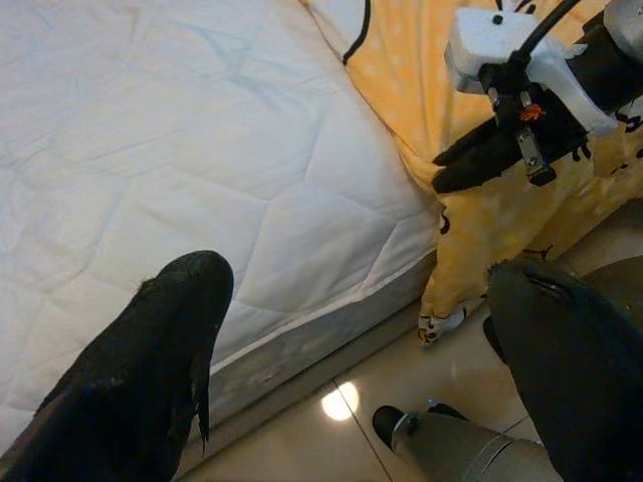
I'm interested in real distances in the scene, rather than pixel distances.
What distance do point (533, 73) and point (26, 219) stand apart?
397mm

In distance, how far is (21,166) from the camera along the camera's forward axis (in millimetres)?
372

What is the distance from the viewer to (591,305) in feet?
0.23

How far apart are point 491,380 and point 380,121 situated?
63.7cm

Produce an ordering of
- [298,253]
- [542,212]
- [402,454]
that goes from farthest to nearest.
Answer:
[402,454] > [542,212] > [298,253]

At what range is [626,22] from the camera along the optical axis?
0.657 feet

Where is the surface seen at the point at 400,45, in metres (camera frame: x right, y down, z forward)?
(0.067, -0.170, 0.351)

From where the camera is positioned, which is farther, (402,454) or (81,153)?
(402,454)

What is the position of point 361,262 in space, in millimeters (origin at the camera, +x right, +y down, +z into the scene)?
(33, 18, 362)

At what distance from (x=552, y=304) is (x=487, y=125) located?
0.786 feet

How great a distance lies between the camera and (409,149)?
1.103ft

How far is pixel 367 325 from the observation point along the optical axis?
1.766 feet

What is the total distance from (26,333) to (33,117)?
0.691 feet

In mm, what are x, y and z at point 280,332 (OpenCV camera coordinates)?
(-38, 82, 367)

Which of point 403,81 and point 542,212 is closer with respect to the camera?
point 403,81

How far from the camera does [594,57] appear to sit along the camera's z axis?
0.706 feet

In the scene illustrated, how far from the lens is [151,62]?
0.40 m

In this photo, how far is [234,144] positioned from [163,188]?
0.234 ft

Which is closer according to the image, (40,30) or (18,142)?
(18,142)

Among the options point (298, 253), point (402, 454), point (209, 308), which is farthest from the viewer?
point (402, 454)

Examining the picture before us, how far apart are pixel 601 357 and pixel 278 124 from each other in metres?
0.33

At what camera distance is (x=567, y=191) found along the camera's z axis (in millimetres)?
391

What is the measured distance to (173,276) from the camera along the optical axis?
0.259ft
